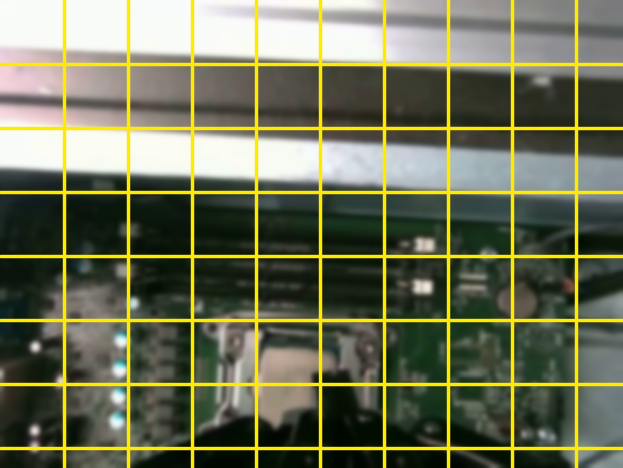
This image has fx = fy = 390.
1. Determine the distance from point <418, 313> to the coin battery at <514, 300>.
About 5.0 cm.
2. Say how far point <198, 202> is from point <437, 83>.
About 16.3 cm.
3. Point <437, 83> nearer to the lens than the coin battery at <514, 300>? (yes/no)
Yes.
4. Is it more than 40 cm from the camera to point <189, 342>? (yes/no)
No.
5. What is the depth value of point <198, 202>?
About 20.0 cm.
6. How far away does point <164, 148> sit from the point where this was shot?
About 5.8 cm.
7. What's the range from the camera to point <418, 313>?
About 20.5 cm.
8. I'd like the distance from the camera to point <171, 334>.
About 19.9 cm.
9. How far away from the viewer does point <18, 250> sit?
About 20.3 cm.
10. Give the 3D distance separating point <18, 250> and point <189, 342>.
About 10.3 cm.
